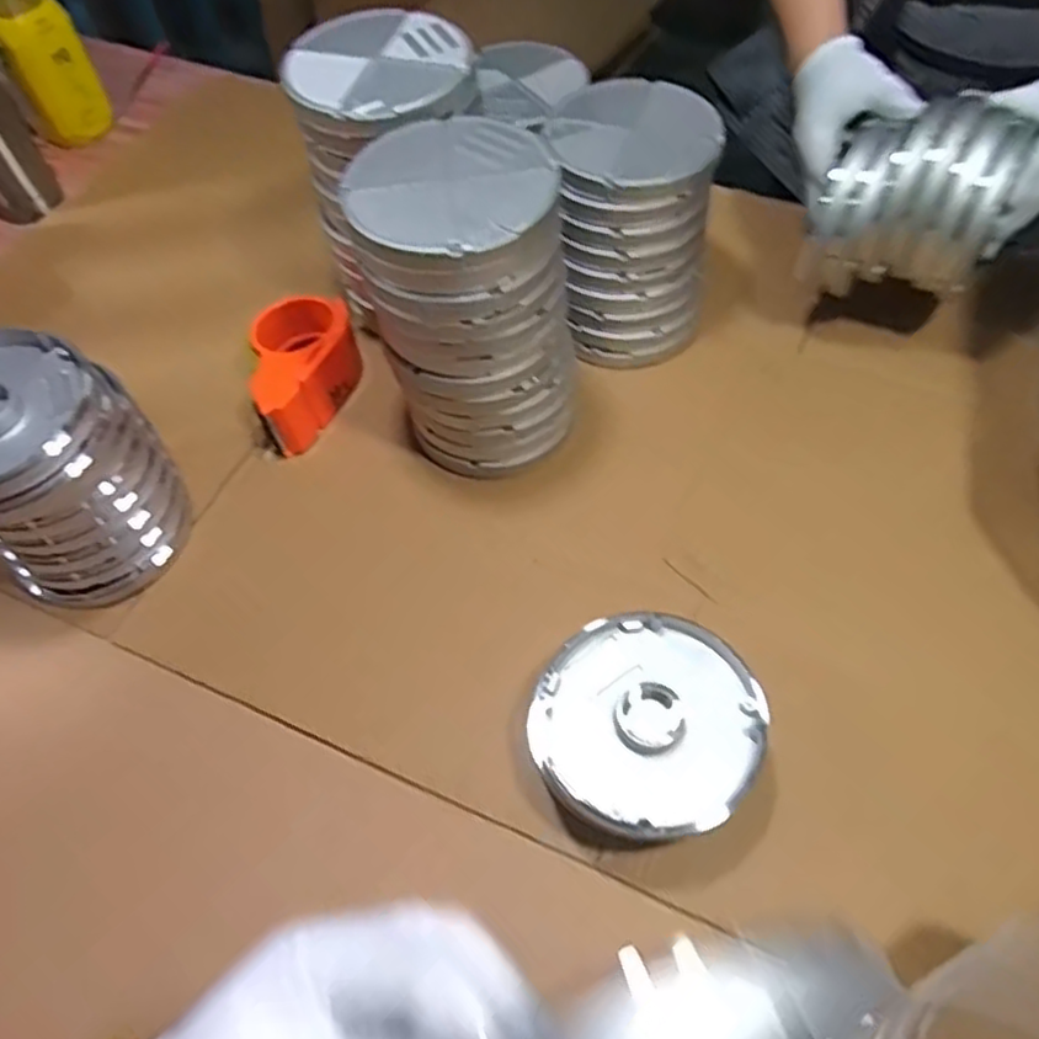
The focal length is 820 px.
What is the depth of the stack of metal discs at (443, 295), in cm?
61.7
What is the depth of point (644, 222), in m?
0.633
